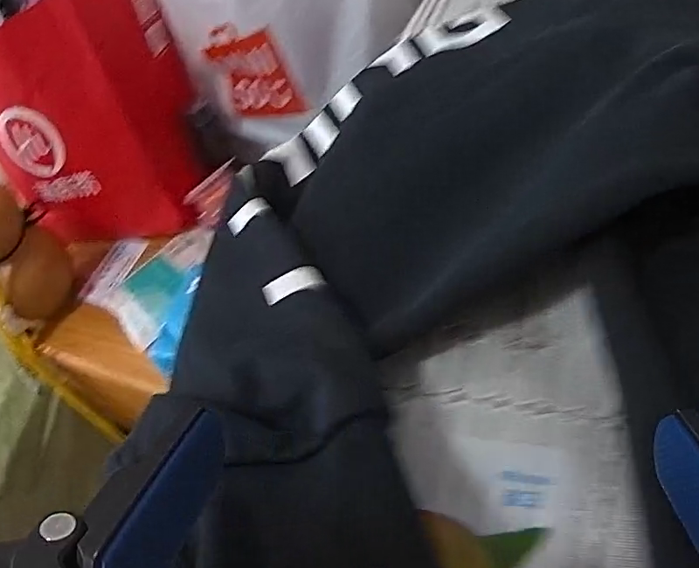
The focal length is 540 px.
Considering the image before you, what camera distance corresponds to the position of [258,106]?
0.48 meters

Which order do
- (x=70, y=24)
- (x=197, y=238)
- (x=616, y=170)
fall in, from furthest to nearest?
(x=197, y=238), (x=70, y=24), (x=616, y=170)

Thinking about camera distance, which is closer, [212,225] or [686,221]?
[686,221]

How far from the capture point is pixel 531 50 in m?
0.27

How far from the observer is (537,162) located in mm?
202

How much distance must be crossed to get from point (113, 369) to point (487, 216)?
0.38 m

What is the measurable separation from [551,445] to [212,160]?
452 millimetres

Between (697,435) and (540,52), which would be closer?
(697,435)

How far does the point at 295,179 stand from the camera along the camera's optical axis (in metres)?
0.29

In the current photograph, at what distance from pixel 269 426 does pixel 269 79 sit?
1.182 ft

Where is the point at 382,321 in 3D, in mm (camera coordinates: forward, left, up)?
(186, -11, -13)

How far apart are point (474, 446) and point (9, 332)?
1.642ft

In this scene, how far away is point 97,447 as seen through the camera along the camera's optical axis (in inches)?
25.12

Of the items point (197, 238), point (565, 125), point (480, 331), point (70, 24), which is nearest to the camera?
point (480, 331)

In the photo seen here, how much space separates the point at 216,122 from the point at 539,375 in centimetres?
43.9

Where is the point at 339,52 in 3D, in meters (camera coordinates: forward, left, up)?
(0.438, 0.014, 0.199)

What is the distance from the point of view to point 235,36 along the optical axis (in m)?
0.41

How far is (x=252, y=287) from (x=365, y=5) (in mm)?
318

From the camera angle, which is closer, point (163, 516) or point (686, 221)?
point (163, 516)

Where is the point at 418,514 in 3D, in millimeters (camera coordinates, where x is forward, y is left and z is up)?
(132, -16, -61)

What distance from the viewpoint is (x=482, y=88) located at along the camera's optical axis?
26.0 centimetres

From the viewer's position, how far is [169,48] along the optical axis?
468 millimetres

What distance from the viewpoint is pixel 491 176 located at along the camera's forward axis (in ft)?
0.70
